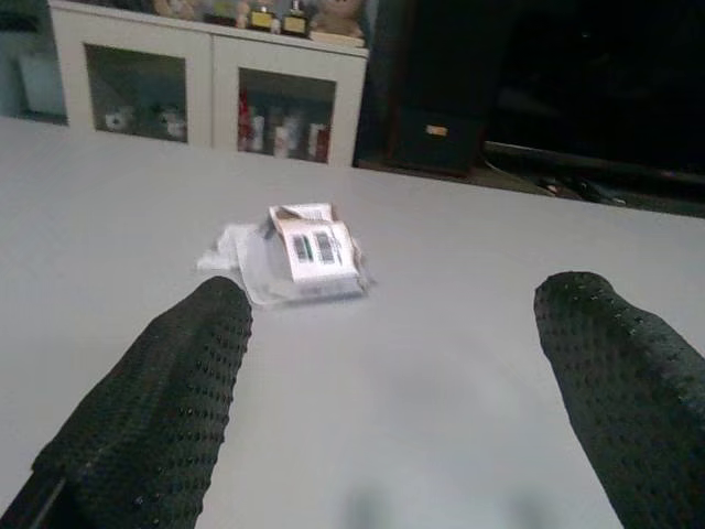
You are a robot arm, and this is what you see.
> How far is the spot at (x=648, y=453) from me, looking through this camera?
2.6 inches
> How far is the spot at (x=684, y=348) from me, looking through this camera?
2.7 inches
> How far is the spot at (x=370, y=304) from me, looking through this camera?
14.9 inches
> How far is the spot at (x=202, y=27) from me, looking through this camera?
41.2 inches
